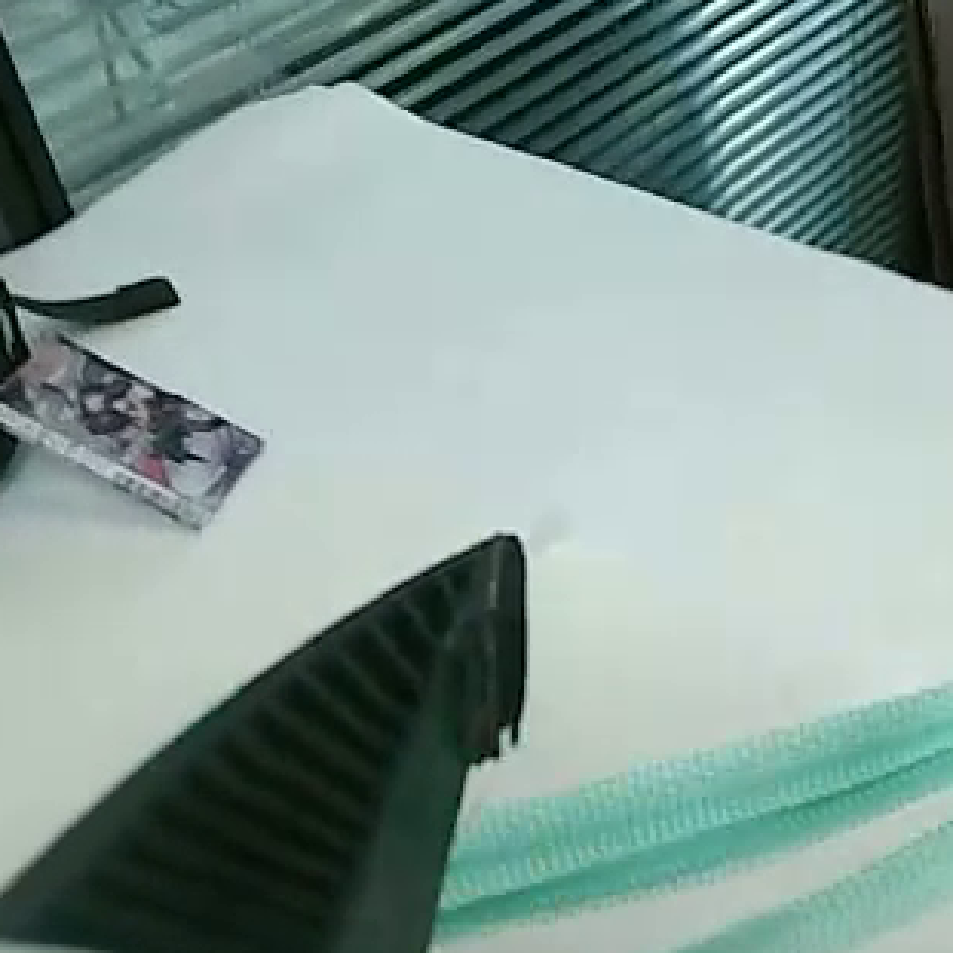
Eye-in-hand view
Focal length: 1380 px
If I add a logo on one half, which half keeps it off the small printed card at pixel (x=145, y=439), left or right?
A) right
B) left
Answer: A
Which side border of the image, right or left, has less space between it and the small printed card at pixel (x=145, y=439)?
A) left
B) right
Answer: A
